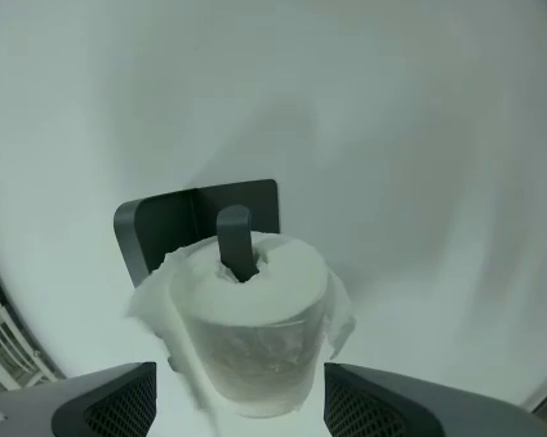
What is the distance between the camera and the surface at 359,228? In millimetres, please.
About 176 mm from the camera.
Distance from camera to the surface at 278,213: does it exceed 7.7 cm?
yes
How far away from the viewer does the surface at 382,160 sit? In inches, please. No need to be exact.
I'd say 6 in.
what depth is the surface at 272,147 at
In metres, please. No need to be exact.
I'd say 0.16 m.
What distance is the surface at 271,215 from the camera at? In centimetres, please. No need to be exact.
Estimated at 18 cm.
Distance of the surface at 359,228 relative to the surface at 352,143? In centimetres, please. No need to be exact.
Around 7 cm, point to point.
